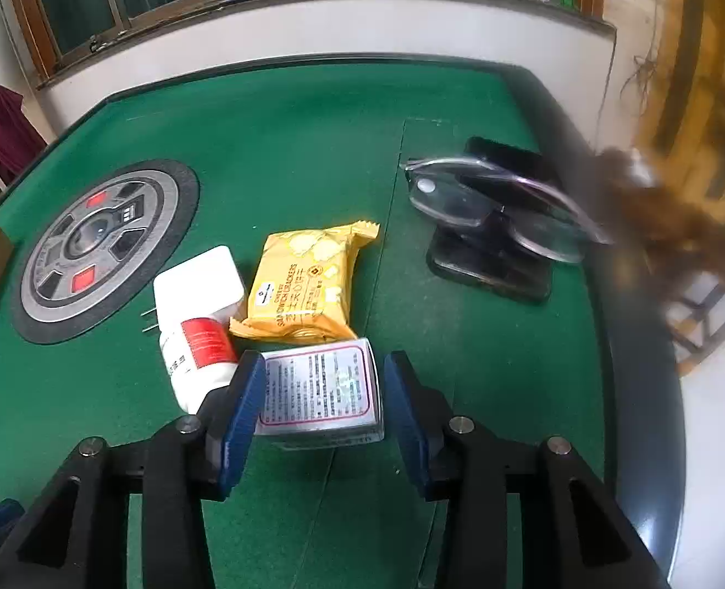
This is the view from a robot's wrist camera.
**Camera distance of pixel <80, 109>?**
109.8 cm

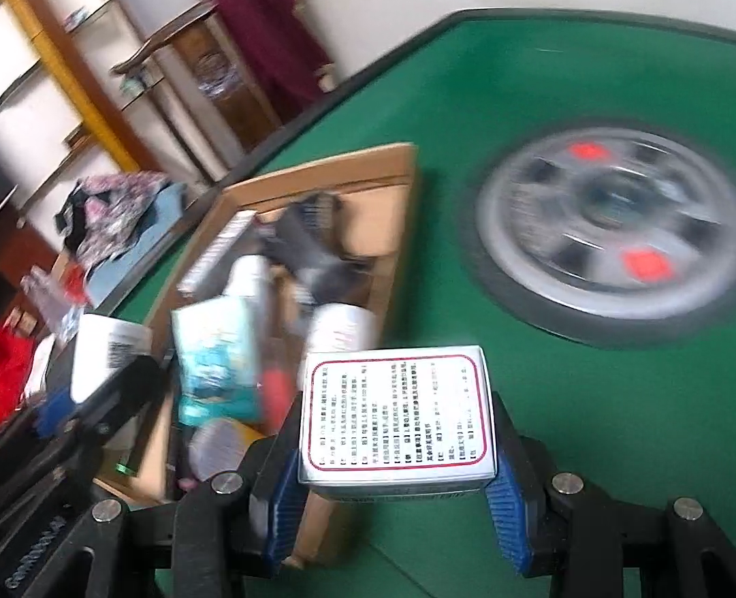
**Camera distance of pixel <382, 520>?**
18.1 cm

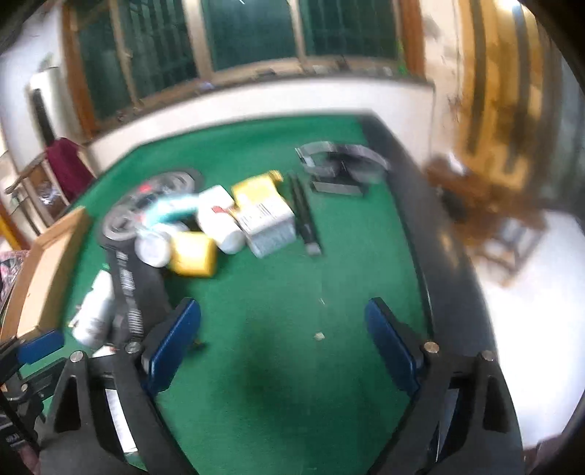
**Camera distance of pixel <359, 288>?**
18.5 cm

